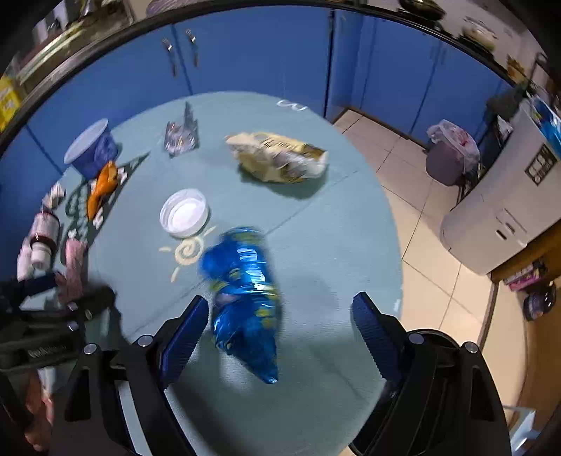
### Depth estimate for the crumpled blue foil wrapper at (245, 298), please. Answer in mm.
105 mm from the camera.

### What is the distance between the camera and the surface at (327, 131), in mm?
212 mm or so.

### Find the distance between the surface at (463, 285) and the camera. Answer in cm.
Roughly 68.2 cm.

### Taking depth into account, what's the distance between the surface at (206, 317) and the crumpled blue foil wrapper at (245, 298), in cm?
About 2.7 cm, straight-line.

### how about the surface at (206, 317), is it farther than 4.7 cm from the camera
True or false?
True.

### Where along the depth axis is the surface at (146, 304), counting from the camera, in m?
The camera is 0.130 m from the surface at (146, 304).

